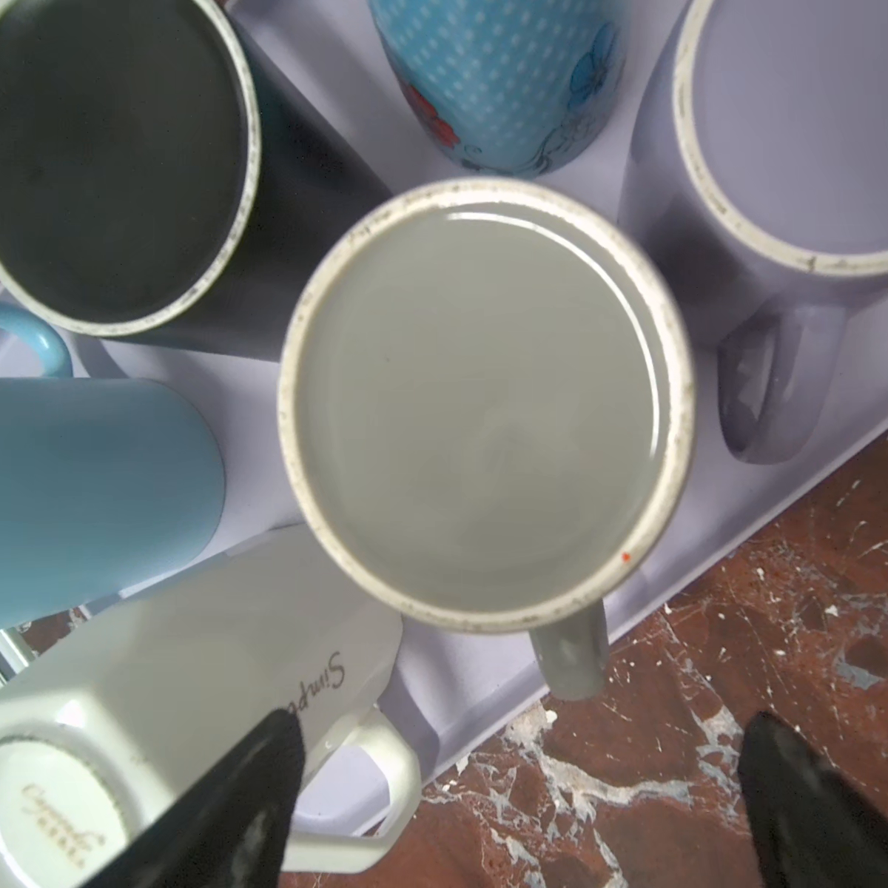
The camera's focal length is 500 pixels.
**If the gripper stays where it is, which is farther from its fingertips, the white mug near (258, 633) or the light blue mug near (11, 497)?
[a] the light blue mug [b] the white mug**
[a]

**The light blue mug near (11, 497) stays put; if you carried the lilac tray near (465, 682) there, would you move it right or left across the image?
[a] right [b] left**
[b]

**quick depth q: does the light blue mug near (11, 497) need to go farther from the cam or closer to the cam to get to the lilac tray near (465, 682)?
[a] farther [b] closer**
[a]

**On the screen, to get to the light blue mug near (11, 497), which vertical direction does the lilac tray near (465, 682) need to take?
[a] down [b] up**
[b]

